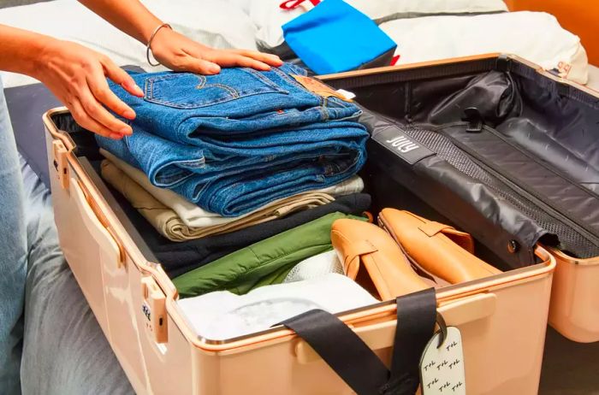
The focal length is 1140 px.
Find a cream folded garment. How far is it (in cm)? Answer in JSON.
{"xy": [198, 213], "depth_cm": 139.2}
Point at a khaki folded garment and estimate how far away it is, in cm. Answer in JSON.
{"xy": [186, 232], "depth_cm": 141.0}
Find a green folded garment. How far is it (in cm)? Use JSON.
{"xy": [260, 260], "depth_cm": 139.5}
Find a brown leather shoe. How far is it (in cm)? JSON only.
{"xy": [435, 247], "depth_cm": 135.2}
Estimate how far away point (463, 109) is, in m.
1.863
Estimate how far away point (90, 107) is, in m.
1.338
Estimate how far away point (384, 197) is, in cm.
160.9
